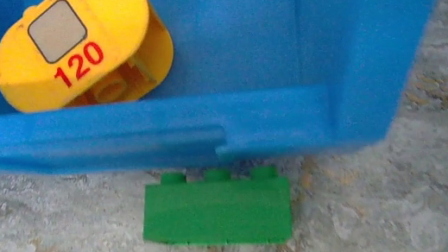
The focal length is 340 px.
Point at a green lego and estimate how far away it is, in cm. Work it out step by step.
Pixel: (217, 211)
Edge pixels: (145, 206), (290, 204)
Apparent size = √((290 − 145)² + (206 − 204)²) = 145 px
Physical size ≈ 4.7 cm
Distance = focal length × physical size ÷ apparent size = 340 × 4.7 ÷ 145 = 11.0 cm
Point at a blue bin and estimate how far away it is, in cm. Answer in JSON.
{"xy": [293, 57], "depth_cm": 13.6}
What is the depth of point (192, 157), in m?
0.116
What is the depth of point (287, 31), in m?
0.137
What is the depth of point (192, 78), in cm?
14.3
